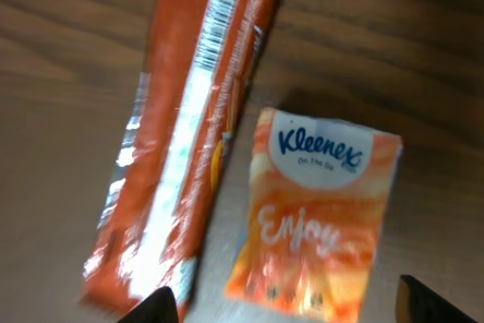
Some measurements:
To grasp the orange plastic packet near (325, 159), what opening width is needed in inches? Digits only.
1.9

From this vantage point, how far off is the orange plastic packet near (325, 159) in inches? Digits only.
4.9

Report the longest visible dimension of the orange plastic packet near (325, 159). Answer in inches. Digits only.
2.8

